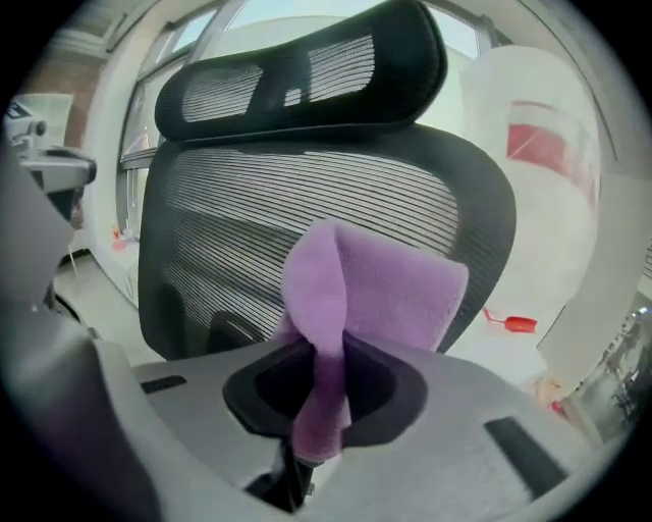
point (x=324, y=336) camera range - 3.7 inches
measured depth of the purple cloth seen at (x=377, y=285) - 4.1 inches
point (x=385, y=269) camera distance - 4.1 inches
